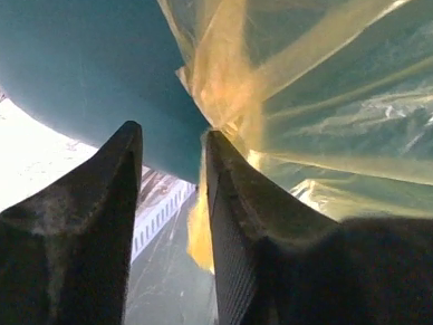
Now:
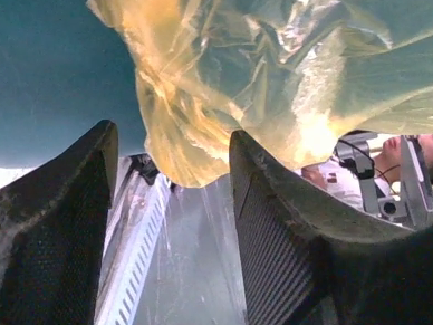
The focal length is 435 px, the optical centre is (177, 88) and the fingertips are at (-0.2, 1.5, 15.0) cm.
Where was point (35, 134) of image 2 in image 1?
[81, 119]
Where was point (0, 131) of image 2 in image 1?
[55, 103]
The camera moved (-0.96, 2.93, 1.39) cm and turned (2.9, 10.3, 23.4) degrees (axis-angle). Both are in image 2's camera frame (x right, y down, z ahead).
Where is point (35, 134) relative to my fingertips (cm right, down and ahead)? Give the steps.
In image 1: (81, 119)
Lens distortion: small
Without the rotation = (81, 119) rotated by (-2.9, -10.3, -23.4) degrees = (23, 197)
Disparity in y = 197 - 134 = 63 px
Pixels from centre = 197 - 88 = 109 px
Depth = (focal length * move down - pixels from centre * move ahead) / disparity = (435 * 2.93 - 109 * 1.39) / 63 = (1274.55 - 151.51) / 63 = 1123.04 / 63 = 17.8 cm
Right of the camera = (x - centre x) * depth / focal length = (35 - 177) * 17.8 / 435 = -5.8 cm
Down from the camera = (y - centre y) * depth / focal length = (134 - 88) * 17.8 / 435 = 1.9 cm
Offset = (right, down, depth) - fingertips = (-5.8, 1.9, 17.8) - (-0.2, 1.5, 15.0) = (-5.6, 0.4, 2.8) cm
Between the fingers? no
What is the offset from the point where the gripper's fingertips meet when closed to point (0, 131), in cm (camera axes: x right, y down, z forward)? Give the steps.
In image 1: (55, 103)
Lens distortion: small
Without the rotation = (55, 103) rotated by (-2.9, -10.3, -23.4) degrees = (-11, 194)
Disparity in y = 194 - 131 = 63 px
Pixels from centre = 194 - 88 = 106 px
Depth = (focal length * move down - pixels from centre * move ahead) / disparity = (435 * 2.93 - 106 * 1.39) / 63 = (1274.55 - 147.34) / 63 = 1127.21 / 63 = 17.9 cm
Right of the camera = (x - centre x) * depth / focal length = (0 - 177) * 17.9 / 435 = -7.3 cm
Down from the camera = (y - centre y) * depth / focal length = (131 - 88) * 17.9 / 435 = 1.8 cm
Offset = (right, down, depth) - fingertips = (-7.3, 1.8, 17.9) - (-0.2, 1.5, 15.0) = (-7.1, 0.3, 2.9) cm
Between the fingers? no
